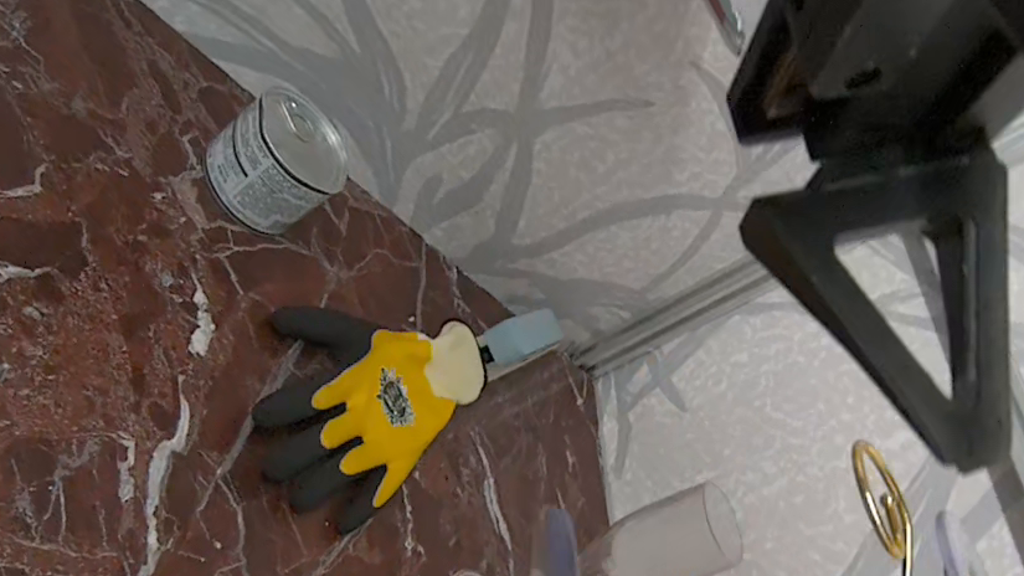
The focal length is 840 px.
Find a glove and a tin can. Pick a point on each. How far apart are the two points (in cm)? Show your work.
Glove: at (376, 412), depth ≈ 58.3 cm
Tin can: at (277, 159), depth ≈ 54.8 cm
Offset in the image plane ≈ 16.6 cm
Depth offset = 58.3 - 54.8 = 3.5 cm
Straight-line distance = √(offset in the image plane² + depth offset²) = √(16.6² + 3.5²) = 17.0 cm
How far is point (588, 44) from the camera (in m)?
0.707
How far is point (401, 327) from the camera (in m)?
0.690
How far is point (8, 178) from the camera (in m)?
0.450
